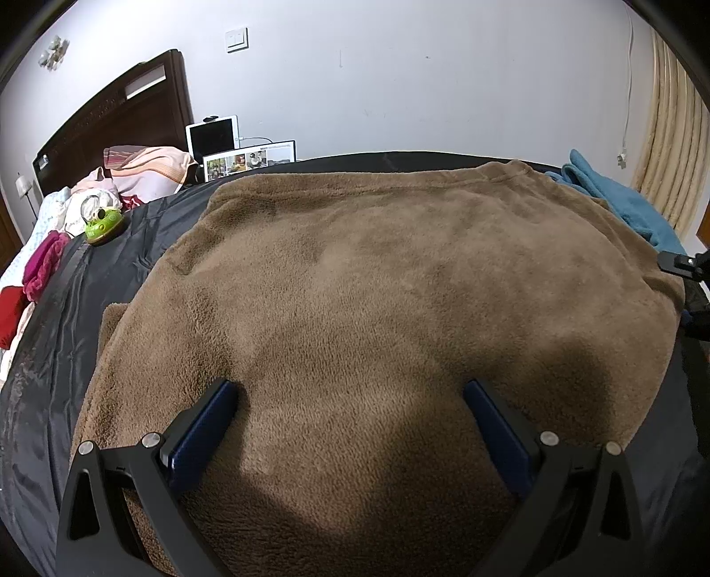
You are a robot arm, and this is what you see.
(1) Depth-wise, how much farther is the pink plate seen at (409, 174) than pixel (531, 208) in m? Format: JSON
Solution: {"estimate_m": null}
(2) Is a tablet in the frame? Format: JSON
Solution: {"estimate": true}
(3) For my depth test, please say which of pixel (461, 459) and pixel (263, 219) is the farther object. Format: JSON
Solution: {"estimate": "pixel (263, 219)"}
